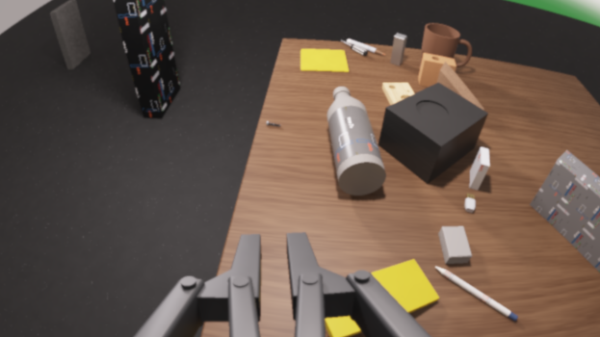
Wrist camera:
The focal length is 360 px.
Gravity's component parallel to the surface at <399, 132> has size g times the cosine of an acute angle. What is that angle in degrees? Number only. 0
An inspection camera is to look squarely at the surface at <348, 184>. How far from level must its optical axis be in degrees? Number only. 0
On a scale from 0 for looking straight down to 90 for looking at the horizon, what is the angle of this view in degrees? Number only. 45
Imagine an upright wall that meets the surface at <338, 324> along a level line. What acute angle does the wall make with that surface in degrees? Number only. 78
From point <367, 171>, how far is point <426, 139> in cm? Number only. 10.1
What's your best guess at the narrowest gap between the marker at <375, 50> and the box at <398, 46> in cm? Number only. 2.2
